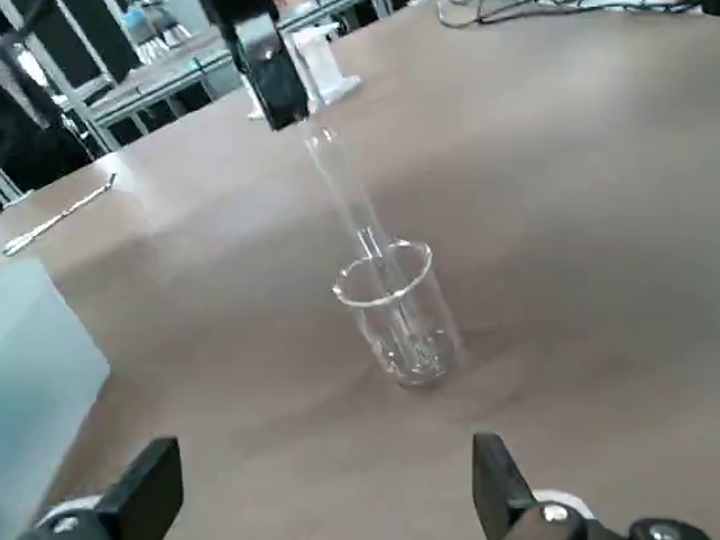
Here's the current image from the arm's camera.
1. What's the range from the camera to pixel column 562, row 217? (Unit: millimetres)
around 319 mm
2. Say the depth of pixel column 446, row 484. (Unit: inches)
around 8.1 in
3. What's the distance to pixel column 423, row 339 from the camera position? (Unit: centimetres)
around 24.8 cm
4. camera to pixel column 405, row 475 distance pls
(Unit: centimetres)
around 21.6 cm
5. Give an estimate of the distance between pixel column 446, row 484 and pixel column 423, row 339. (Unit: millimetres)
around 69 mm
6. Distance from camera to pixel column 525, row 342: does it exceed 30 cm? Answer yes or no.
no
